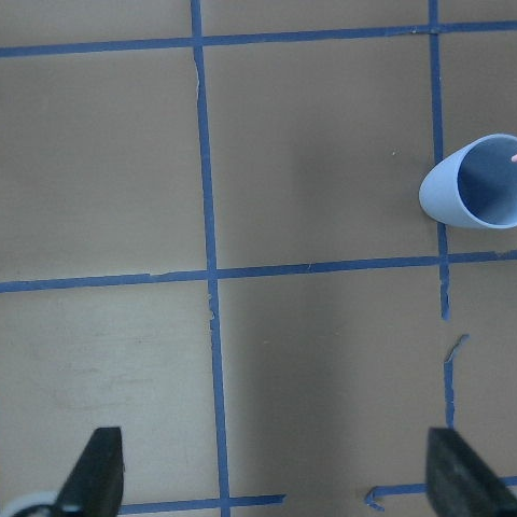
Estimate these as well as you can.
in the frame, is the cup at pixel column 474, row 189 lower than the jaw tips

no

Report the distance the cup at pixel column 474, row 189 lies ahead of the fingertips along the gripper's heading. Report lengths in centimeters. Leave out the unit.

36.1

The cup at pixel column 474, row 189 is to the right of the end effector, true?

yes

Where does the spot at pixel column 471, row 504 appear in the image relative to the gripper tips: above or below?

below

